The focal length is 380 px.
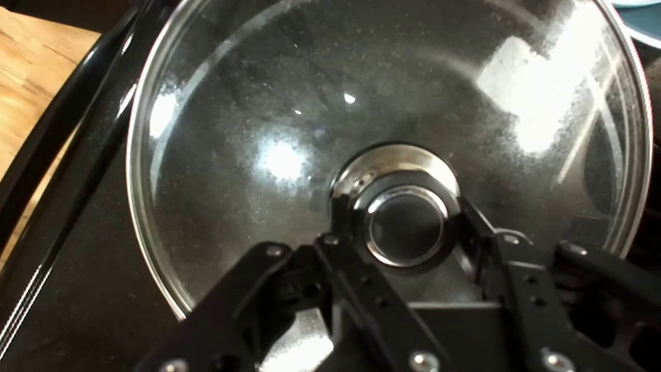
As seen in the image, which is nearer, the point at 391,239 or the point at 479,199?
the point at 391,239

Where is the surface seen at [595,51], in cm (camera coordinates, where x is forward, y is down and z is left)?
(18.5, -6.6, -12.8)

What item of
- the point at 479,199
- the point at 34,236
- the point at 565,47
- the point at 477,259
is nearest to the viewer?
the point at 477,259

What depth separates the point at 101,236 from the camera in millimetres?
290

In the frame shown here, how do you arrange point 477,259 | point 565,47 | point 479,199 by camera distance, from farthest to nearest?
point 479,199
point 565,47
point 477,259

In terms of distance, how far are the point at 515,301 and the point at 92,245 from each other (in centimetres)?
30.5

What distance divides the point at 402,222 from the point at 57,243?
10.84 inches

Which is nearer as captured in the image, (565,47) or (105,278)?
(565,47)

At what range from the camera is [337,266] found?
0.11 m

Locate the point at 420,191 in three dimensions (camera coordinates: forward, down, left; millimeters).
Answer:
(150, 2, -35)

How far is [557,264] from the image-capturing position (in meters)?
0.12

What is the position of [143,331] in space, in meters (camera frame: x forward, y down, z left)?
(0.314, 0.120, 0.156)

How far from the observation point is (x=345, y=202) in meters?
0.16

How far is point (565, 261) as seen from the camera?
4.66 inches

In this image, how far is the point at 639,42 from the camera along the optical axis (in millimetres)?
265

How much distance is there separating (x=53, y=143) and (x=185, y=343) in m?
0.35

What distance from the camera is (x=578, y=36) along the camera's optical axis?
18.5 centimetres

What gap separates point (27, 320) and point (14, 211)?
120mm

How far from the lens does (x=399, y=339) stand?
2.93 inches

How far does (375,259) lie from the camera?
15.4cm

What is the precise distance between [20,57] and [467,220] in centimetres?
143.8

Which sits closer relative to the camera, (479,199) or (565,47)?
(565,47)

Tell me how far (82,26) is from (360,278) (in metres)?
0.68
